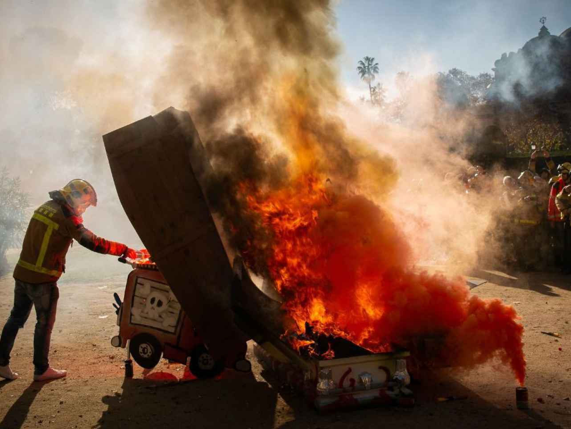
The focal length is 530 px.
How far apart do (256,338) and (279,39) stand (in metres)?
3.51

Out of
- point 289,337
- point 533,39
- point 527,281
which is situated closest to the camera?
point 289,337

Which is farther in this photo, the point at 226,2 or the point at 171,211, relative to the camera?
the point at 226,2

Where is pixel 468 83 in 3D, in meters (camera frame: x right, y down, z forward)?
(17.22, -12.31, 49.25)

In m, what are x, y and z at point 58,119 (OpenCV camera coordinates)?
(-9.57, -4.02, 22.40)

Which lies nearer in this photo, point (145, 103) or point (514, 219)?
point (145, 103)

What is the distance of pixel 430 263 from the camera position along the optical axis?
1338 cm

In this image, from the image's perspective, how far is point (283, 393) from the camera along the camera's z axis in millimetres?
5431

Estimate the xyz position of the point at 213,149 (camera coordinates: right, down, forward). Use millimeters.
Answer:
(-793, -714, 5854)

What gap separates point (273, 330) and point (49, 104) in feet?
61.2

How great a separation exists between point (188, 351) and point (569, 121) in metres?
42.4

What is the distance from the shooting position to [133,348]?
19.2 feet

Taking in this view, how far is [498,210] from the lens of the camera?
1336cm

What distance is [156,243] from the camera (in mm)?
5127

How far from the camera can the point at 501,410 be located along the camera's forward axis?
15.3ft

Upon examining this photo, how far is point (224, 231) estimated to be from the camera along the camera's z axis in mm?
5410

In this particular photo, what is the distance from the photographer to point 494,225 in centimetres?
1355

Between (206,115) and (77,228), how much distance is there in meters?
1.92

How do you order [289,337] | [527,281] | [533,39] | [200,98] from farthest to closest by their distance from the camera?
[533,39], [527,281], [200,98], [289,337]

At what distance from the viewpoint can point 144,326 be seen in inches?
231

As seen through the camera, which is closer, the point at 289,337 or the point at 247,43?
the point at 289,337

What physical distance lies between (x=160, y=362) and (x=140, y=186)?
2.68 m

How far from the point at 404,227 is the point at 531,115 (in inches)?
1593
